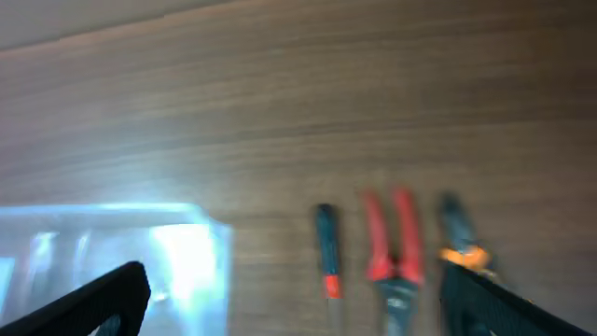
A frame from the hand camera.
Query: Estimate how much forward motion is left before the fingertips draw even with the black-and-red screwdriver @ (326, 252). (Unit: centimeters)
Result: around 18.8 centimeters
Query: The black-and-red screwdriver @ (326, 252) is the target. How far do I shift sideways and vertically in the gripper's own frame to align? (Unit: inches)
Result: 1.2 inches to the right, 5.9 inches down
